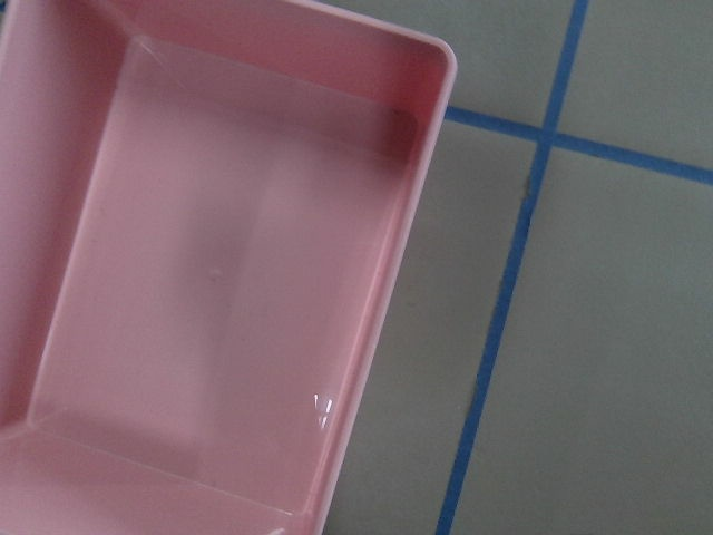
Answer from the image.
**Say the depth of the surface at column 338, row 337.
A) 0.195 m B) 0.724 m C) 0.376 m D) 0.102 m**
C

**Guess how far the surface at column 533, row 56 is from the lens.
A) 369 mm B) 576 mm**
A

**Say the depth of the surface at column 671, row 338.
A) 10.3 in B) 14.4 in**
B

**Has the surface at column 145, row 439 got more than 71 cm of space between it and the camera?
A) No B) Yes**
A

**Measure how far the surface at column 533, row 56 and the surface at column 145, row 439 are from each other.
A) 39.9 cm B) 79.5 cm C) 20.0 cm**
A

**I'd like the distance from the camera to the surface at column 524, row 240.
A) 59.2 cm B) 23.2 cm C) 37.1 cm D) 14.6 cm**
C

